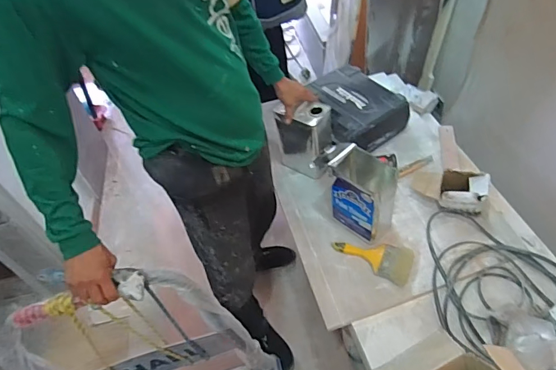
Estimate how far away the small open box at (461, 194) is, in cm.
131.5
